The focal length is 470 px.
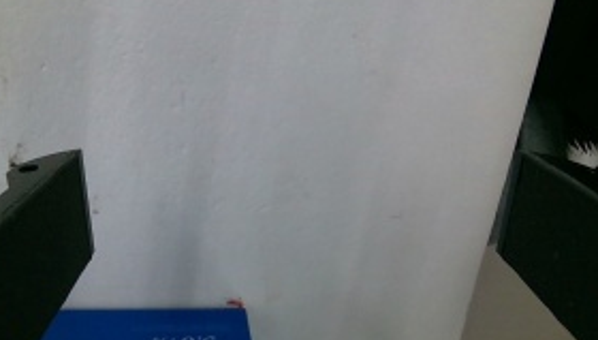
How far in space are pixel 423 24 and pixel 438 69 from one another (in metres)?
0.024

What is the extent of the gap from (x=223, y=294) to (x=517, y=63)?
19.9cm

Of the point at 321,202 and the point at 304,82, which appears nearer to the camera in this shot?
the point at 304,82

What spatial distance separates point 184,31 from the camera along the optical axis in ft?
0.676

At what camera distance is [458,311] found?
299mm

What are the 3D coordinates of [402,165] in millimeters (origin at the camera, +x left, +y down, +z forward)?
(-55, -2, 255)

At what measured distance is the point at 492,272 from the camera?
1.143m

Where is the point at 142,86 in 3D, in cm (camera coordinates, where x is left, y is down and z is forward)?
(7.3, -3.9, 20.9)

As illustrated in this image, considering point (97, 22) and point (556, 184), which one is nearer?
point (556, 184)

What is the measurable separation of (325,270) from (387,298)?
0.148 ft

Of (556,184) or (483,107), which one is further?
(483,107)

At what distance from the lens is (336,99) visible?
9.21 inches

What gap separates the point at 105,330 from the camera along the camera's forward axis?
0.744 ft

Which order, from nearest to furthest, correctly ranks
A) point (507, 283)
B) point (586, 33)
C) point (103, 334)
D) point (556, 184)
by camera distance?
point (556, 184)
point (103, 334)
point (586, 33)
point (507, 283)

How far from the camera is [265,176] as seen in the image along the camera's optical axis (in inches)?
9.41

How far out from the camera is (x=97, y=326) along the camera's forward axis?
0.228m

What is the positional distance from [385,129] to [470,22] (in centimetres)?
6.6

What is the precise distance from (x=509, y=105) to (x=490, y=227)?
2.85 inches

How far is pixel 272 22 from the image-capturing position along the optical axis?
214mm

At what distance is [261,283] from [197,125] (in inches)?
3.83

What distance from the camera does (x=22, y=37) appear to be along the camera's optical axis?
7.50 inches

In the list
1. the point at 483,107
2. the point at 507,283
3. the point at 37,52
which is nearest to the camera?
the point at 37,52

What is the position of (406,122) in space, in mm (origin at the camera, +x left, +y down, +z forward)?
(-55, -25, 247)
